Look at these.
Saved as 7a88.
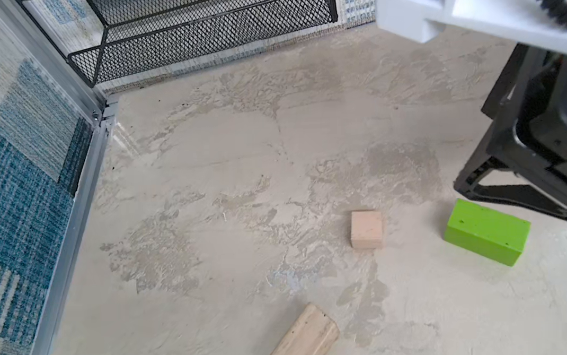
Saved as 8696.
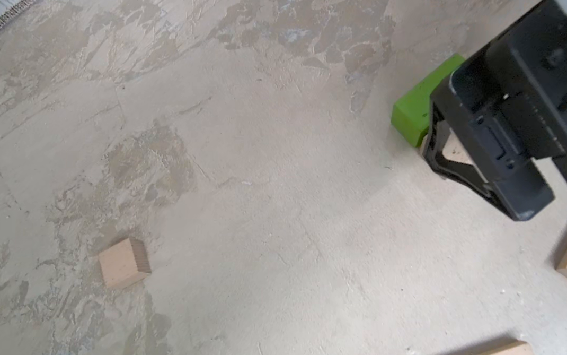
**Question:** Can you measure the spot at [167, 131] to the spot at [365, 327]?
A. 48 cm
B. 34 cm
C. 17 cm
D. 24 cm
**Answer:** D

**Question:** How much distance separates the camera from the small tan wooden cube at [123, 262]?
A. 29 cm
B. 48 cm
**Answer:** A

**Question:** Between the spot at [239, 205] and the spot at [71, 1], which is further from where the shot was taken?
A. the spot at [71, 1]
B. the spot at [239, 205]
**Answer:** A

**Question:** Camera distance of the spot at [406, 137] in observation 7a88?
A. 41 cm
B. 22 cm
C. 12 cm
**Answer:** A

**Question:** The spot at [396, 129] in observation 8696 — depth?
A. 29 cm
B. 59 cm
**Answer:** A

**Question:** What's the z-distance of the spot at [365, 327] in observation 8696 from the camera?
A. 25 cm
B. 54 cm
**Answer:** A

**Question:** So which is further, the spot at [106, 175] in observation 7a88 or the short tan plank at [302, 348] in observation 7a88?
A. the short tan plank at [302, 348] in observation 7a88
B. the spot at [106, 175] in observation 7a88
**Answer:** B

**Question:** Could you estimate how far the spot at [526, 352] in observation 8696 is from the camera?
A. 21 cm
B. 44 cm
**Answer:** A

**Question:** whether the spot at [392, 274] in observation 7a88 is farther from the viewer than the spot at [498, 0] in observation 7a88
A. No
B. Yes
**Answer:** B

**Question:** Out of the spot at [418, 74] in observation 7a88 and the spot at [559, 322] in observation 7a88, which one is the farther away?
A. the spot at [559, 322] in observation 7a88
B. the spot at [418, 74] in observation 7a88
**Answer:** B

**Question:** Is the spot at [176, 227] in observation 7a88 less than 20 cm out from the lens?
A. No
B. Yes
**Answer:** A

